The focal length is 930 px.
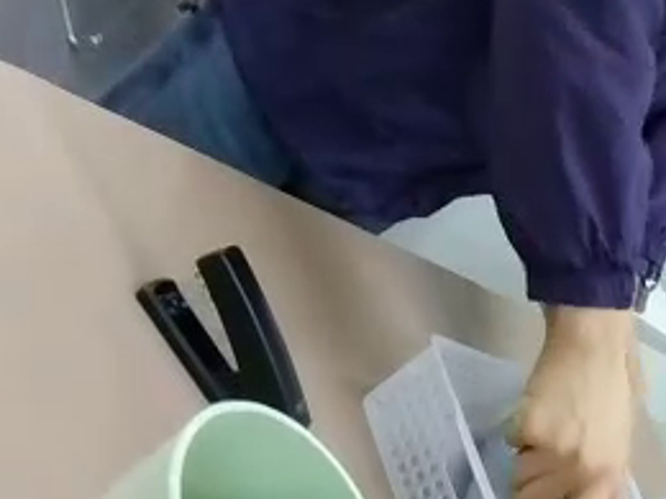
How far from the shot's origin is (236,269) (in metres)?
0.509

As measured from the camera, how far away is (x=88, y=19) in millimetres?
2229

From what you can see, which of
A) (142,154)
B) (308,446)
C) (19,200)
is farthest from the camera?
(142,154)

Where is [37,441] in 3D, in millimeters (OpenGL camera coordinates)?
(-140, -84, -413)

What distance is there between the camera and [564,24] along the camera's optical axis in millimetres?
540

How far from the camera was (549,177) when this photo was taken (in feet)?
1.825

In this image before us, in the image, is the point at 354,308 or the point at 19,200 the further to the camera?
the point at 354,308

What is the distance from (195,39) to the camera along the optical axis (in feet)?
2.663

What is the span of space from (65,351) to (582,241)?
0.311 metres

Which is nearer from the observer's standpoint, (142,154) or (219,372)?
(219,372)

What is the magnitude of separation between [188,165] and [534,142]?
240 mm

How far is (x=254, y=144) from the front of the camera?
32.47 inches

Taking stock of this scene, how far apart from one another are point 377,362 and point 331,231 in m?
0.122

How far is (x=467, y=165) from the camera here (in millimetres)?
835

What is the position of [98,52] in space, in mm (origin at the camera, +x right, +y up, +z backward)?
(-575, 484, -2188)

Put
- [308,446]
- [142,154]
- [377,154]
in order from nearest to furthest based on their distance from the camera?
[308,446], [142,154], [377,154]

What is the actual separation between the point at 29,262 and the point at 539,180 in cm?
30.1

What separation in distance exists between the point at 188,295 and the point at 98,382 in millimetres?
109

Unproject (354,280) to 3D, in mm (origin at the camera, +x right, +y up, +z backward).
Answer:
(17, -24, -746)

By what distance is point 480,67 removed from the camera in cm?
73.5

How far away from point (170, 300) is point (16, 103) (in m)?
0.152

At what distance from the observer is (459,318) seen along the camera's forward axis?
86.3 centimetres

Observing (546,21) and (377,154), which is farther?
(377,154)
